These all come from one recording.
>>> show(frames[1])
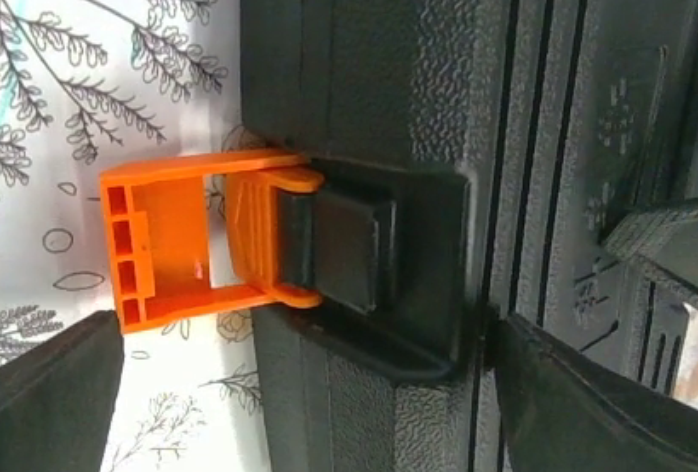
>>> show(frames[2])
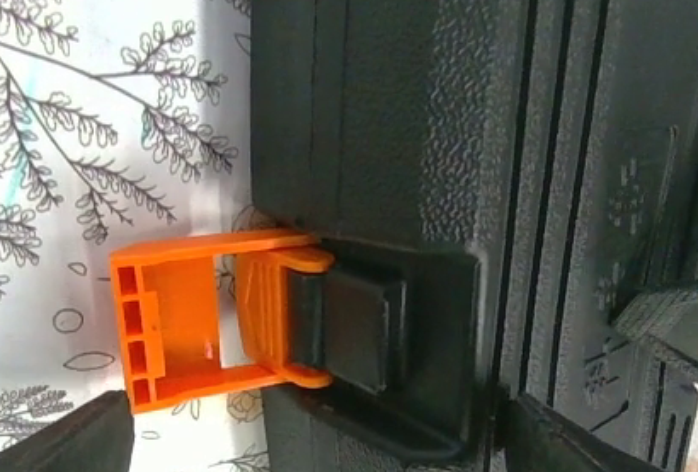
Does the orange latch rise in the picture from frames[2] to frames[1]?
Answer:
Yes.
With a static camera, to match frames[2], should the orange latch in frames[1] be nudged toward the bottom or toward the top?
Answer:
Toward the bottom.
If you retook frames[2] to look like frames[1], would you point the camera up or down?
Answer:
Down.
